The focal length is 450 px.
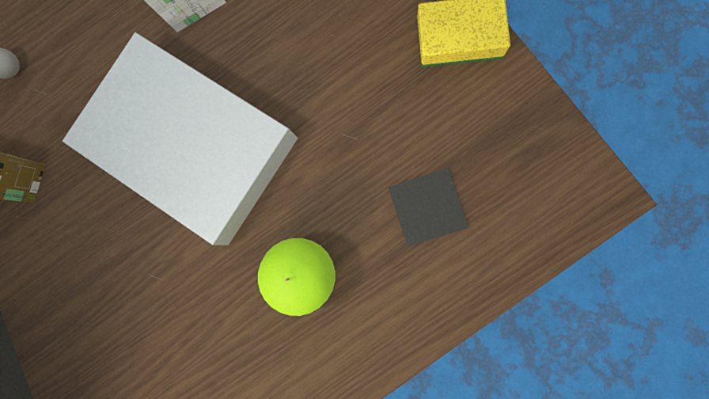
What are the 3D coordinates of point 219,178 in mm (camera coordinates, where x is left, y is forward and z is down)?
(144, 475, -22)

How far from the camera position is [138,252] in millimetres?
524

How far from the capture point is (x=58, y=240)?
21.04 inches

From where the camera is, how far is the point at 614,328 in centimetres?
133.7

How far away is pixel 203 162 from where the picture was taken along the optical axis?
478 mm

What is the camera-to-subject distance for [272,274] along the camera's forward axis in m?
0.434

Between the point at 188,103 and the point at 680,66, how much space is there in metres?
1.537

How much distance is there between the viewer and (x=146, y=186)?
482 mm

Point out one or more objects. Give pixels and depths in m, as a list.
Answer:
- box (180, 140): 0.483 m
- sponge (462, 31): 0.478 m
- tile (428, 207): 0.494 m

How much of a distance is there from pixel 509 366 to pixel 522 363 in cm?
4.1

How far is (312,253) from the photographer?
44.3 centimetres

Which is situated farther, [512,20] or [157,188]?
[512,20]

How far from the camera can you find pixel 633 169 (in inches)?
54.17

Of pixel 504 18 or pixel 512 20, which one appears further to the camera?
pixel 512 20

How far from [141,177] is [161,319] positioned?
16.5cm

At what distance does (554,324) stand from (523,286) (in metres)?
1.015

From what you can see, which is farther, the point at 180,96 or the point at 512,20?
the point at 512,20

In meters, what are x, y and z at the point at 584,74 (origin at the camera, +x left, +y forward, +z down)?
(-0.732, 1.418, -0.399)
